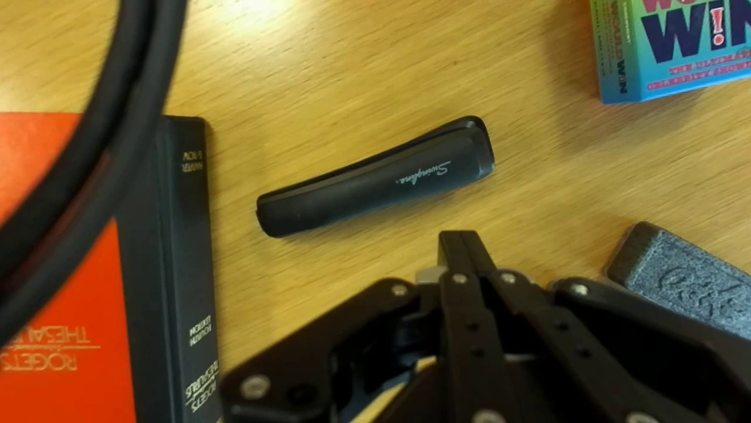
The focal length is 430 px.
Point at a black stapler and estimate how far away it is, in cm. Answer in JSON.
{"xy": [376, 180], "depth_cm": 27.0}
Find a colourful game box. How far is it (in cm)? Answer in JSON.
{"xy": [669, 53], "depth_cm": 25.6}
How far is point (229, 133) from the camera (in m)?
0.307
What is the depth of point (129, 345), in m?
0.281
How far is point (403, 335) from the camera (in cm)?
12.1
